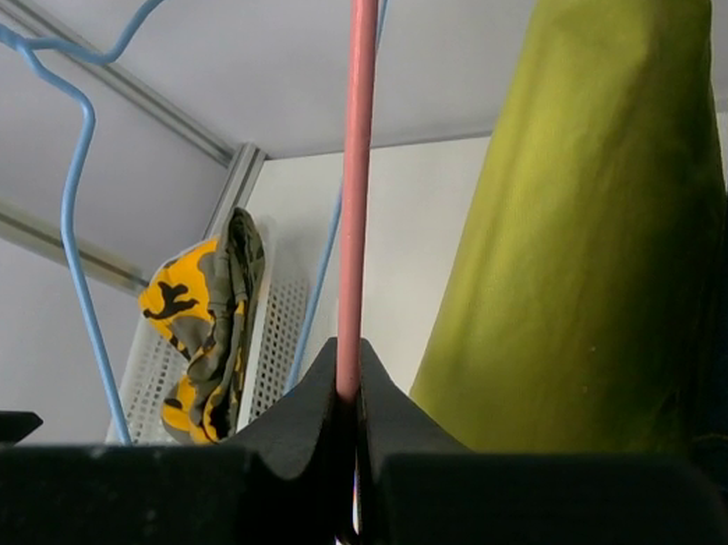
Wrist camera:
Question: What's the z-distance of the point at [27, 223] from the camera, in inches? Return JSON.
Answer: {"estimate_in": 27.0}

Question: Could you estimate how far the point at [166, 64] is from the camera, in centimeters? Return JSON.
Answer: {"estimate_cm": 77.7}

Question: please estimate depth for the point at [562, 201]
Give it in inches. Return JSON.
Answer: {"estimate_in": 7.4}

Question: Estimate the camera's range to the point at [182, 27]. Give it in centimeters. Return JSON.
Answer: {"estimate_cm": 67.3}

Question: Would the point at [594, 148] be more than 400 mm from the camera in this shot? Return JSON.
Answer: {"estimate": false}

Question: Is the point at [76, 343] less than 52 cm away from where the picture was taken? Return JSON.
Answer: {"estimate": false}

